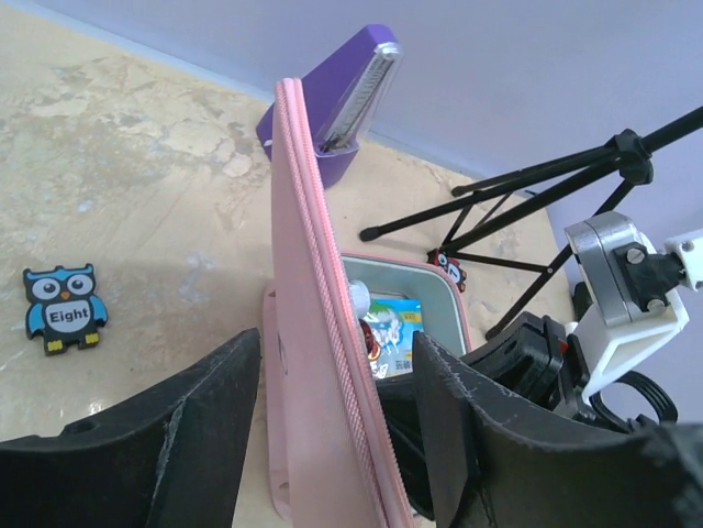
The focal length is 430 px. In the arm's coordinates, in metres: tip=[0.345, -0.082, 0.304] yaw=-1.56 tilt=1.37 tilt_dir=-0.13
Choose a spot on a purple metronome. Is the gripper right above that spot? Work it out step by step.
Purple metronome: at (345, 88)
Where the gripper would land: (334, 338)
Offset right in the image ≈ 0.091 m
Offset up in the image ≈ 0.327 m
Image right, in the arm's axes = (cos(yaw), sin(yaw)) = (cos(-1.56), sin(-1.56)) = (0.011, -1.000)
Image up, in the arm's axes = (-sin(yaw), cos(yaw)) = (1.000, 0.011)
Move = offset right × image right + offset up × image up = 0.091 × (0.011, -1.000) + 0.327 × (1.000, 0.011) = (0.328, -0.087) m
New position = tip + move = (0.345, -0.082) + (0.328, -0.087) = (0.673, -0.169) m
Length of the move = √(0.328² + (-0.087)²) = 0.339 m
Lined up (within 0.02 m)? 0.339 ≥ 0.02, so no
